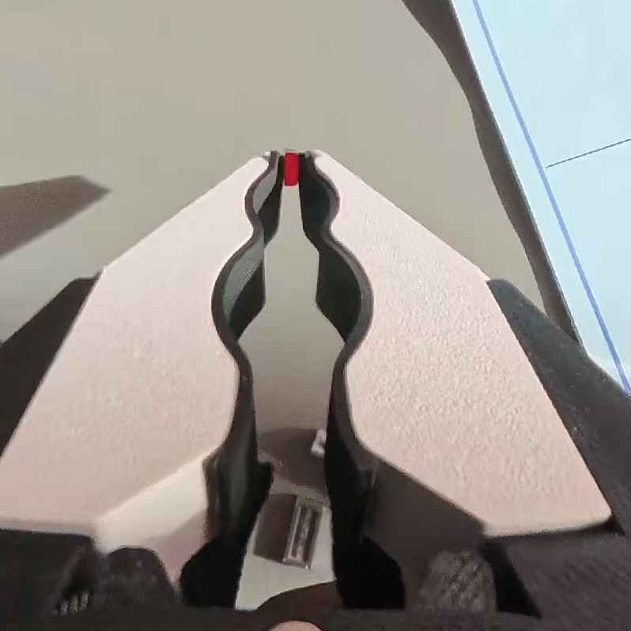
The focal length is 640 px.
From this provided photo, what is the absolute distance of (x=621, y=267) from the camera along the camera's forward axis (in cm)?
16.4

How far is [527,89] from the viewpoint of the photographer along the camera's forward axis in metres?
0.165

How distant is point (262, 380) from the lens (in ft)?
0.577

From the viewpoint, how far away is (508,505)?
7.1 centimetres
